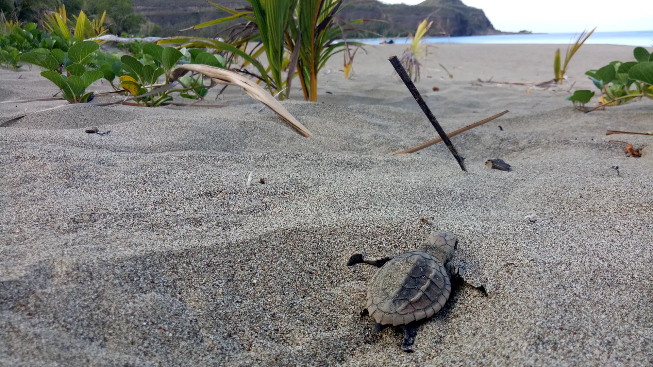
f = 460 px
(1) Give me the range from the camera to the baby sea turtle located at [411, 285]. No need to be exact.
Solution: From where the picture was taken, the baby sea turtle located at [411, 285] is about 19 centimeters away.
